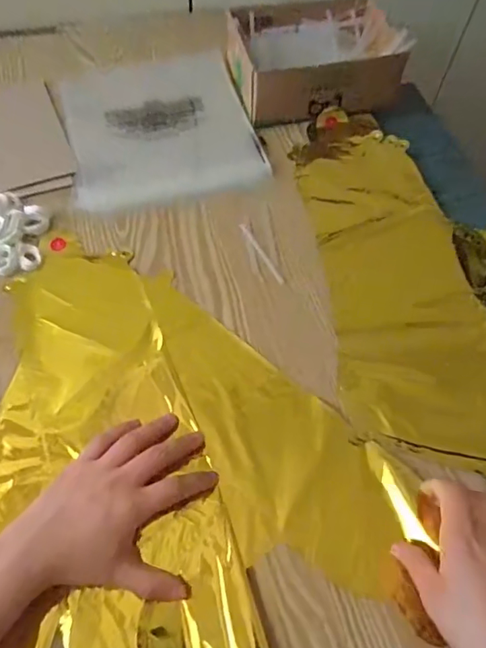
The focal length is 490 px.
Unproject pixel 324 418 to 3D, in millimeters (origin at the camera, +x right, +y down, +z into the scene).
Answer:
(68, 80, 414)

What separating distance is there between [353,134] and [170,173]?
22.7 centimetres

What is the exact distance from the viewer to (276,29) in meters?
0.615

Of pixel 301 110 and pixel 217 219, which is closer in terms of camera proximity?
pixel 217 219

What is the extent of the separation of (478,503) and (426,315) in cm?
19.1

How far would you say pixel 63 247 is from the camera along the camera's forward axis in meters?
0.497

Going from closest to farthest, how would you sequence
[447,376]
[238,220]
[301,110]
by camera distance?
[447,376] → [238,220] → [301,110]

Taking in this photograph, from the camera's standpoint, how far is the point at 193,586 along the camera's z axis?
349mm

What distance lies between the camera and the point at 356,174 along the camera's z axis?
22.43 inches

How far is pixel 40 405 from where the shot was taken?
0.415 metres

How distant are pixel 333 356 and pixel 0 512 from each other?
0.298m

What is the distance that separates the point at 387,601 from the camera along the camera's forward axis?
1.148 ft

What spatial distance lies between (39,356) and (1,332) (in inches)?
1.80

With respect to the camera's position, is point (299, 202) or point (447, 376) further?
point (299, 202)

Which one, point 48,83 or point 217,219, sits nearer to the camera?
point 217,219

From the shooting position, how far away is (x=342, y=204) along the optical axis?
0.546 meters

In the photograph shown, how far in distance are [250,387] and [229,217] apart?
195 mm

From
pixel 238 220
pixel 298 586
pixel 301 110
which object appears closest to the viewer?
pixel 298 586

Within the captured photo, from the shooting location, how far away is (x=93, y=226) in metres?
0.514

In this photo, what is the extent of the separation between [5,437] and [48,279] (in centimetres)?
15.4

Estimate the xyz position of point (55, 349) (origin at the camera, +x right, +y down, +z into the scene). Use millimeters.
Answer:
(-167, 23, 439)

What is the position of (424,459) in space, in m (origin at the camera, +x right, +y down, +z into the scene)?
(0.148, 0.111, 0.401)

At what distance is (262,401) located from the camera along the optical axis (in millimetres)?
422
